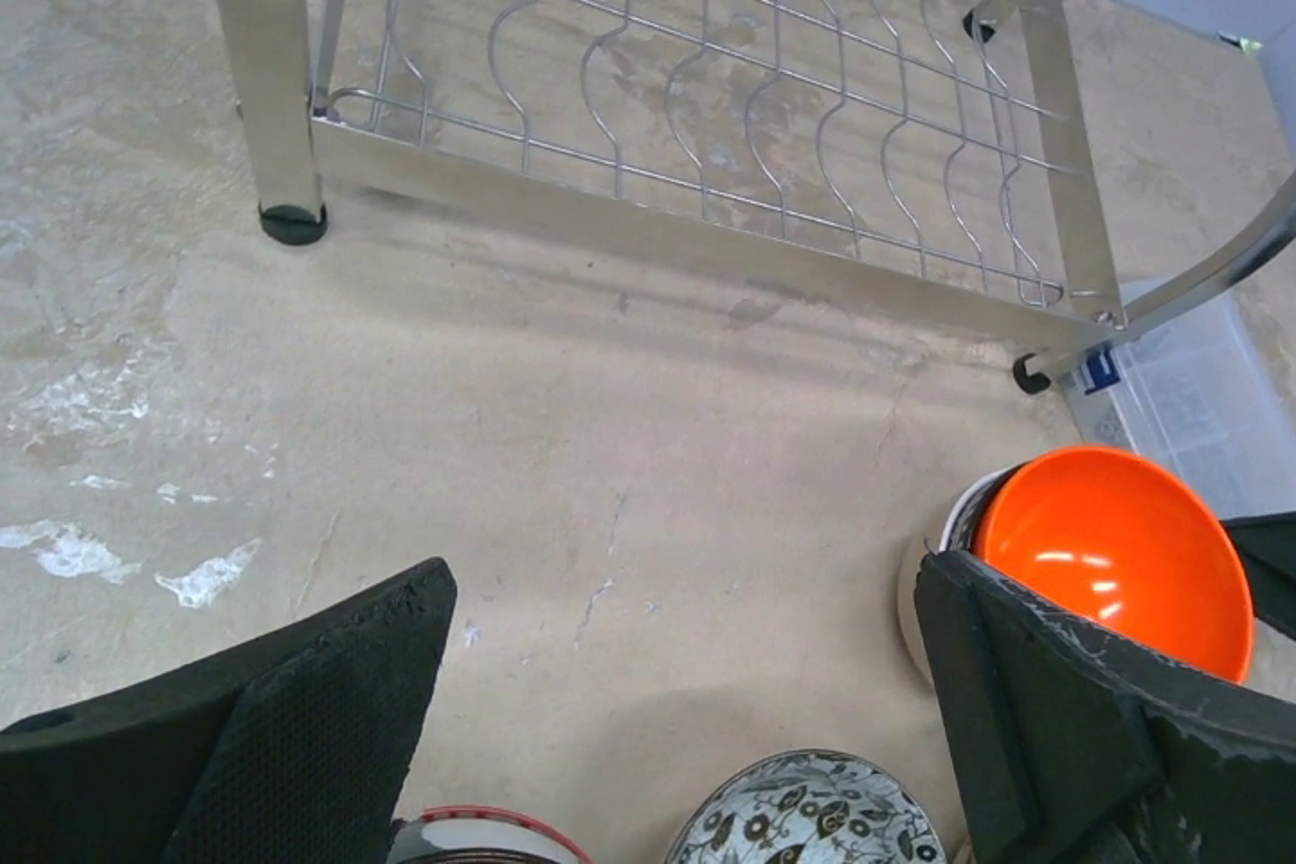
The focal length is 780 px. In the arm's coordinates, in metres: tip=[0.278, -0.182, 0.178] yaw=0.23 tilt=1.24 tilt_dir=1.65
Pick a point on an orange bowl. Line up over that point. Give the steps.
Orange bowl: pixel (1100, 531)
Where the gripper would land: (533, 652)
Gap right in the image ≈ 0.216 m
Gap up in the image ≈ 0.051 m
Image right, in the arm's axes = (cos(yaw), sin(yaw)) = (cos(0.23), sin(0.23)) = (0.974, 0.228)
Image up, in the arm's axes = (-sin(yaw), cos(yaw)) = (-0.228, 0.974)
Move = gap right · image right + gap up · image up = 0.216 · (0.974, 0.228) + 0.051 · (-0.228, 0.974) = (0.199, 0.099) m
Target = tip + move = (0.278, -0.182) + (0.199, 0.099) = (0.477, -0.083) m
Distance to move = √(0.199² + 0.099²) = 0.222 m
Lined up to begin with (within 0.02 m)? 0.222 ≥ 0.02, so no
